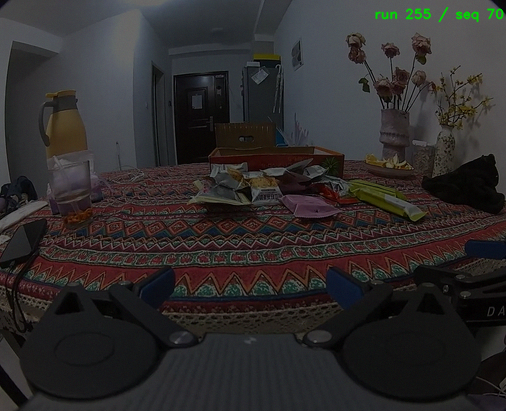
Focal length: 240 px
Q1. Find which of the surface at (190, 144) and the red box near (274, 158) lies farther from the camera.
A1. The surface at (190, 144).

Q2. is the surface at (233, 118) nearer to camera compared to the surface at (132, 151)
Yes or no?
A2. No.

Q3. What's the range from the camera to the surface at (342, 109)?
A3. About 4.7 feet.

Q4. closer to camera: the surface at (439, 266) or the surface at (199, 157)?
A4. The surface at (439, 266).

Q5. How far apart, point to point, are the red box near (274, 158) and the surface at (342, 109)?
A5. About 4.1 feet.

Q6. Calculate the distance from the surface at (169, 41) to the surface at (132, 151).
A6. About 8.3 feet.

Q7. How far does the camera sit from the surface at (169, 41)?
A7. About 11.1 feet.

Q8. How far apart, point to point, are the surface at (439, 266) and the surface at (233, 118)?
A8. About 16.1 feet.

